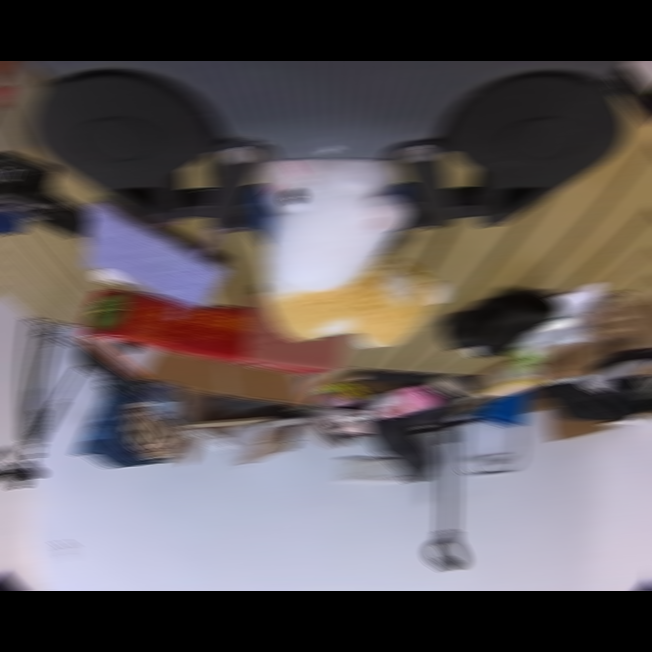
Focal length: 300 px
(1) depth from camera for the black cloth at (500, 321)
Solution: about 28.4 centimeters
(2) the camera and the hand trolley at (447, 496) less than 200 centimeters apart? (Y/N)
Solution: Y
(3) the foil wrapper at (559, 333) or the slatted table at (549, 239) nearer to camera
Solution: the slatted table
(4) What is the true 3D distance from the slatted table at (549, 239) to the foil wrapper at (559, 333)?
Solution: about 22.6 centimeters
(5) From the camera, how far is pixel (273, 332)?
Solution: about 30.6 centimeters
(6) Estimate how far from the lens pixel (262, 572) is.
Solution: about 79.4 centimeters
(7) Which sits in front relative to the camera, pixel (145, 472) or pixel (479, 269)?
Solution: pixel (479, 269)
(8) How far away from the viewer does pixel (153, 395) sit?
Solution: about 65.2 centimeters
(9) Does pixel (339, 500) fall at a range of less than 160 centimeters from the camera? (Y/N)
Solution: Y
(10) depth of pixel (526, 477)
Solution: about 98.3 centimeters
